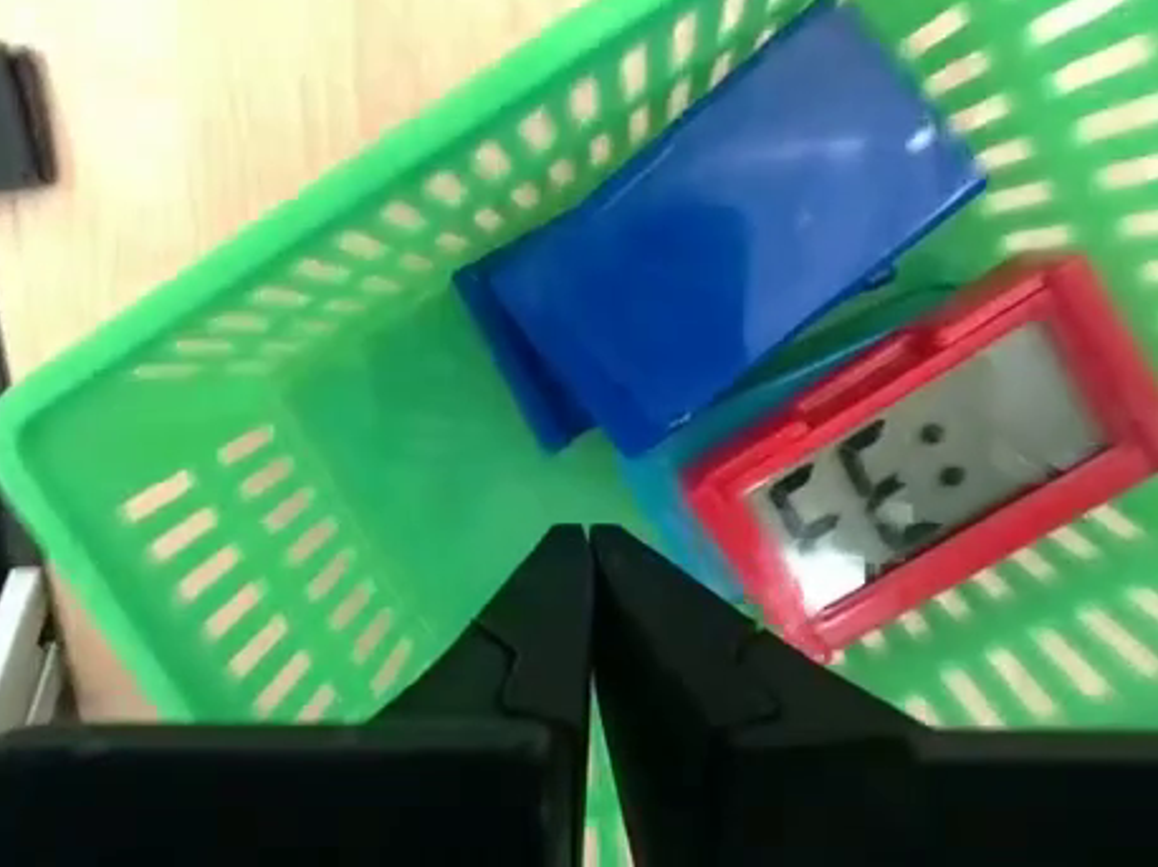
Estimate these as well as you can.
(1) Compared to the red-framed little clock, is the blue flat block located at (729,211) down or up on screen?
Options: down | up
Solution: up
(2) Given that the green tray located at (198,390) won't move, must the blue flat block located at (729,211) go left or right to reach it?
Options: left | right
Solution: left
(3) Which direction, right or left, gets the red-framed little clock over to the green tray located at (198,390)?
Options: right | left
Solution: left
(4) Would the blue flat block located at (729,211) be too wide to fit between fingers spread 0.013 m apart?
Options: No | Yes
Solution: Yes
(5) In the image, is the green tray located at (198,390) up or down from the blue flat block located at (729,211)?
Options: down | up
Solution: down
